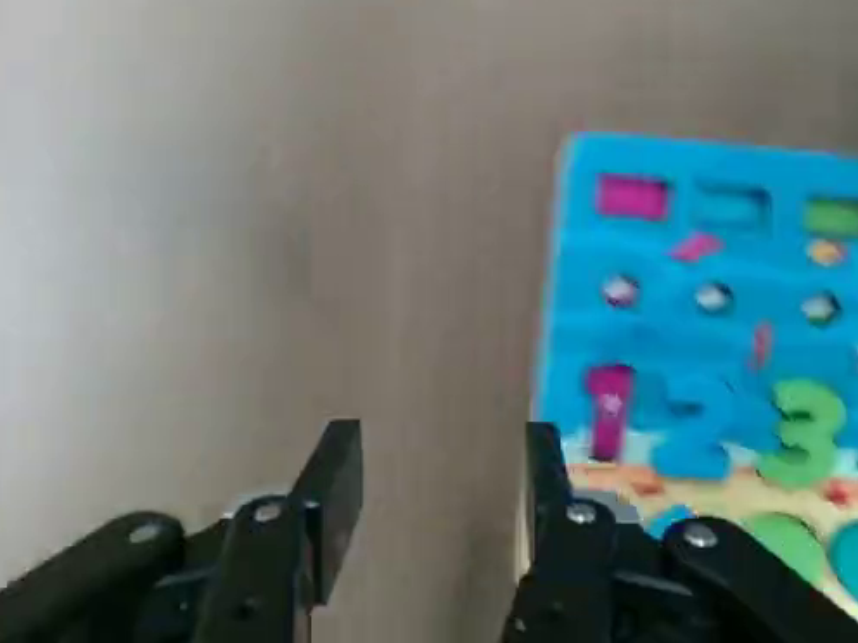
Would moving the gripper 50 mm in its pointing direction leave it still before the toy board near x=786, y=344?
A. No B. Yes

B.

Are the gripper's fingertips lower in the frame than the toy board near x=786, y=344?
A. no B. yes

B.

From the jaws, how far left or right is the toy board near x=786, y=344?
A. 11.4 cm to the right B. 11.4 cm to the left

A.

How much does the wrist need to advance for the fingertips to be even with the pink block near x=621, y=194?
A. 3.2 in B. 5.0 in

A.

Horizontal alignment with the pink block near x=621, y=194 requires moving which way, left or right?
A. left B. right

B.

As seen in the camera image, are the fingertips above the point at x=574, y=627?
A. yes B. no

A.

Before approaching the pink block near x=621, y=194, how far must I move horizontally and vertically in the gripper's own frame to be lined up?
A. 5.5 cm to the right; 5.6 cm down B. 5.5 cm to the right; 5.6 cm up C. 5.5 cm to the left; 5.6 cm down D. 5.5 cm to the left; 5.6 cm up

B.

